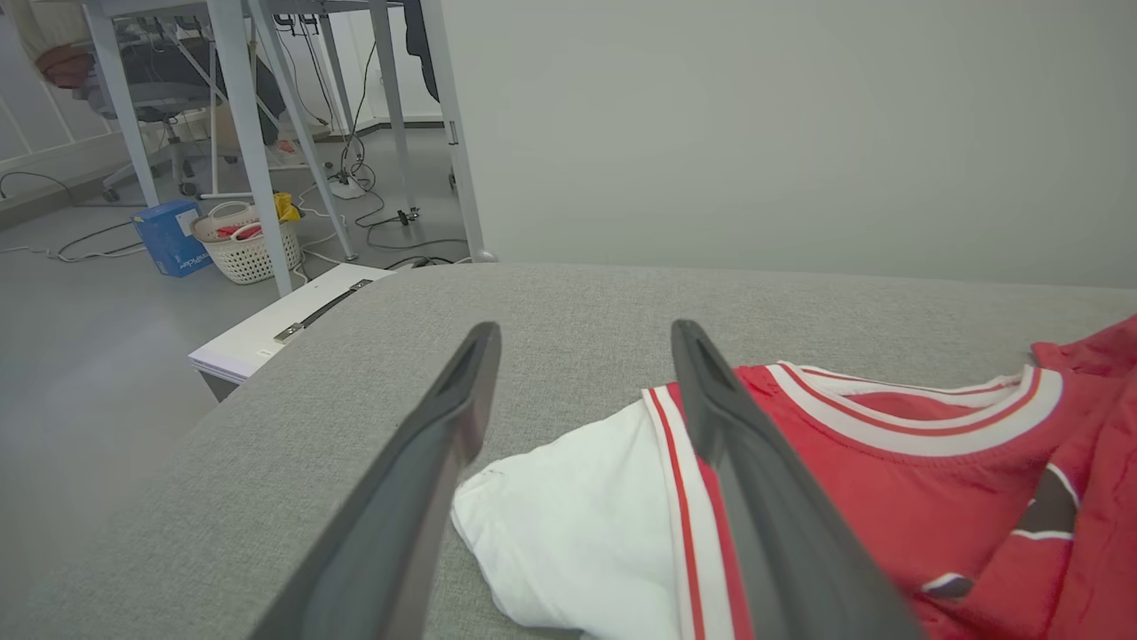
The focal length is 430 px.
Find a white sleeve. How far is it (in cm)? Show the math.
Pixel: (562, 518)
Edge pixels: (472, 551), (668, 517)
Size in pixels = √((668 − 472)² + (551 − 517)²) = 199 px
True size ≈ 9.1 cm
Depth = focal length × true size / size in pixels = 430 × 9.1 / 199 = 19.7 cm
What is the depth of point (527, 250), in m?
0.723
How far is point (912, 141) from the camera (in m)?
0.502
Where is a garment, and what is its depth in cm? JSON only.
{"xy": [953, 469], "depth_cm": 20.1}
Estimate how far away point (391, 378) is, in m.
0.307
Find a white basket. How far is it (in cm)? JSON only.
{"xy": [238, 256], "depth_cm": 118.1}
